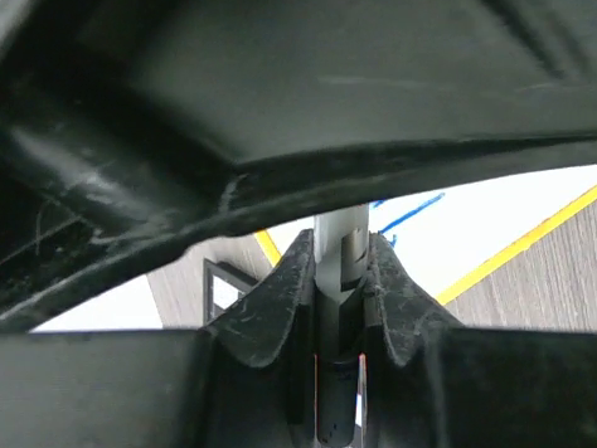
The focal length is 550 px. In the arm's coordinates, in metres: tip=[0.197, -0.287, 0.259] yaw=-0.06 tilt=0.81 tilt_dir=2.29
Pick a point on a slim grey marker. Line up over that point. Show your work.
Slim grey marker: pixel (340, 235)
Going straight down, the gripper lands at: (577, 101)
Offset right in the picture ≈ 0.022 m, after correcting for the viewing angle (in raw pixels, the point is left of the landing spot)
Offset up in the picture ≈ 0.017 m, after correcting for the viewing angle (in raw pixels, the point is below the landing spot)
Picture right, in the arm's axes = (cos(yaw), sin(yaw)) = (cos(-0.06), sin(-0.06)) = (0.998, -0.060)
Picture up, in the arm's axes = (-sin(yaw), cos(yaw)) = (0.060, 0.998)
Move = offset right × picture right + offset up × picture up = 0.022 × (0.998, -0.060) + 0.017 × (0.060, 0.998) = (0.023, 0.016) m
Target = tip + move = (0.197, -0.287) + (0.023, 0.016) = (0.220, -0.271) m
Distance to move = √(0.023² + 0.016²) = 0.028 m
Lined up before the move (within 0.02 m)? 0.028 ≥ 0.02, so no
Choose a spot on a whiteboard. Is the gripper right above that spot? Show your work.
Whiteboard: pixel (519, 205)
Going straight down, the gripper lands at: (577, 101)
Offset right in the picture ≈ 0.000 m
Offset up in the picture ≈ -0.042 m
Picture right, in the arm's axes = (cos(yaw), sin(yaw)) = (cos(-0.06), sin(-0.06)) = (0.998, -0.060)
Picture up, in the arm's axes = (-sin(yaw), cos(yaw)) = (0.060, 0.998)
Move = offset right × picture right + offset up × picture up = 0.000 × (0.998, -0.060) + (-0.042) × (0.060, 0.998) = (-0.003, -0.042) m
Target = tip + move = (0.197, -0.287) + (-0.003, -0.042) = (0.194, -0.329) m
Distance to move = √((-0.003)² + (-0.042)²) = 0.042 m
Lined up (within 0.02 m)? 0.042 ≥ 0.02, so no
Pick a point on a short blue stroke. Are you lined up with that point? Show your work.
Short blue stroke: pixel (408, 214)
Going straight down, the gripper lands at: (577, 101)
Offset right in the picture ≈ -0.041 m
Offset up in the picture ≈ -0.042 m
Picture right, in the arm's axes = (cos(yaw), sin(yaw)) = (cos(-0.06), sin(-0.06)) = (0.998, -0.060)
Picture up, in the arm's axes = (-sin(yaw), cos(yaw)) = (0.060, 0.998)
Move = offset right × picture right + offset up × picture up = -0.041 × (0.998, -0.060) + (-0.042) × (0.060, 0.998) = (-0.043, -0.039) m
Target = tip + move = (0.197, -0.287) + (-0.043, -0.039) = (0.154, -0.326) m
Distance to move = √((-0.043)² + (-0.039)²) = 0.058 m
Lined up (within 0.02 m)? 0.058 ≥ 0.02, so no
